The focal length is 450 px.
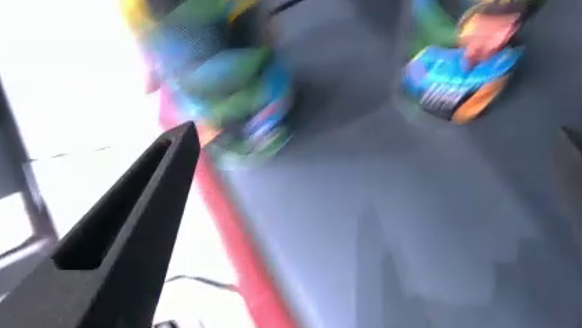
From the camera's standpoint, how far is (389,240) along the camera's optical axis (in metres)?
0.26

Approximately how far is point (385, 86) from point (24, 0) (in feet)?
1.59

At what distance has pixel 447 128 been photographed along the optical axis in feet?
0.91

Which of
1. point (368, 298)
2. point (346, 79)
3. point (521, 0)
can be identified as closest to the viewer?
point (521, 0)

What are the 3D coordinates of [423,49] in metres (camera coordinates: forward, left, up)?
(0.220, -0.066, 0.057)

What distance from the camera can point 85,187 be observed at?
18.71 inches

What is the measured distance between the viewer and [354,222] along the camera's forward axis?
262mm

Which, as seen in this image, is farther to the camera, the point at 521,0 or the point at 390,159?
the point at 390,159

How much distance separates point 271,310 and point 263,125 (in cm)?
10.1

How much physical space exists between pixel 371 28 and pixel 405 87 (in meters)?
0.07

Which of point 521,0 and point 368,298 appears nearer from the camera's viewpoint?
point 521,0

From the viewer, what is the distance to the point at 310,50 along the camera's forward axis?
0.32 m

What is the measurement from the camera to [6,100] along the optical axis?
0.51 meters

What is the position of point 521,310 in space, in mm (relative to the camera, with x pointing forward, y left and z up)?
(230, -121, -77)

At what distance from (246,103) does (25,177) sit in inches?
13.64

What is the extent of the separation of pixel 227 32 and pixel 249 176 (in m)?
0.12

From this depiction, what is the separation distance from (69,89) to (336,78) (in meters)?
0.34

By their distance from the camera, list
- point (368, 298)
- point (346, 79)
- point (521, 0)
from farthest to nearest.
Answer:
point (346, 79) → point (368, 298) → point (521, 0)

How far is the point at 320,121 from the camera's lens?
11.51 inches

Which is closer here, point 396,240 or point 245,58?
point 245,58

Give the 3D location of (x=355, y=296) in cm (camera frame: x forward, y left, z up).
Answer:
(24.6, -3.6, -7.2)

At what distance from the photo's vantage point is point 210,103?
21.9cm

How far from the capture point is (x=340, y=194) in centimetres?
27.0
